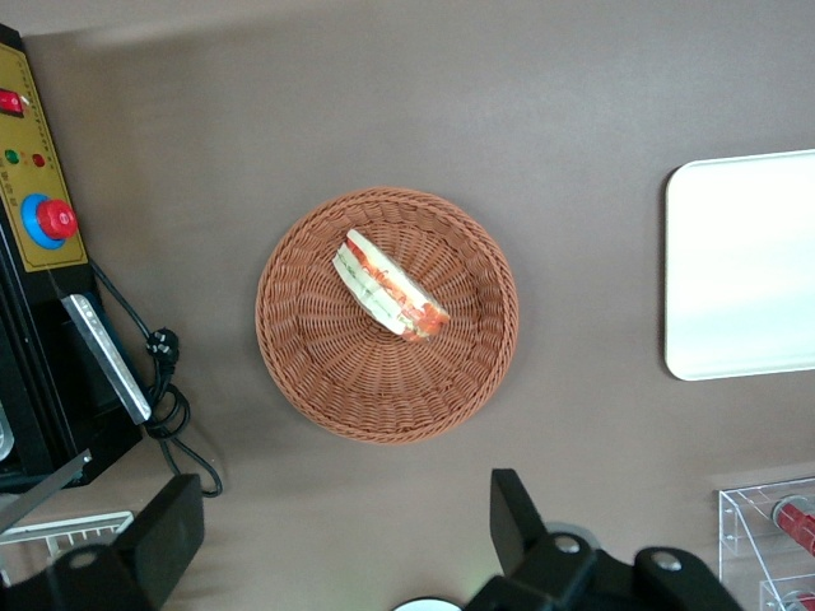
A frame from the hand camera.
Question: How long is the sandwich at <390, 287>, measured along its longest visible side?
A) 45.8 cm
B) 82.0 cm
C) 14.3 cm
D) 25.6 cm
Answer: C

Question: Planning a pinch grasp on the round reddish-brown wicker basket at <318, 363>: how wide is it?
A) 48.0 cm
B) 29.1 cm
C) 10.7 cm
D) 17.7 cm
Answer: B

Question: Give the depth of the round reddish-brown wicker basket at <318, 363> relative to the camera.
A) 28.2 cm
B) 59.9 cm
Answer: B

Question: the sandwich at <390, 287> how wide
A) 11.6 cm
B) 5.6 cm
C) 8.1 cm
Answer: B

